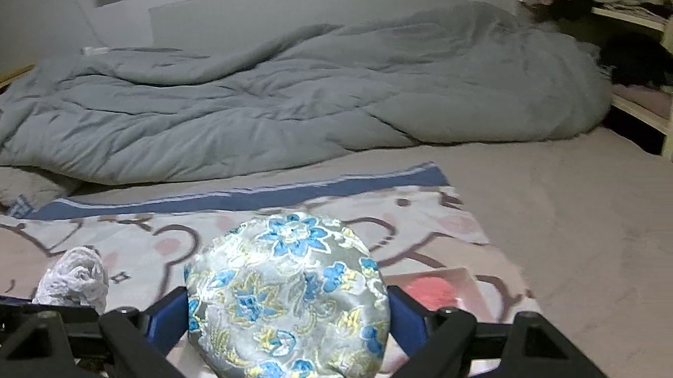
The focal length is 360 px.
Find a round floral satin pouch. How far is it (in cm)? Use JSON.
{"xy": [288, 303], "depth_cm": 11.3}
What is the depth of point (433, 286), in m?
0.371
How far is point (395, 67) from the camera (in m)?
0.941
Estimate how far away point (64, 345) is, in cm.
6.6
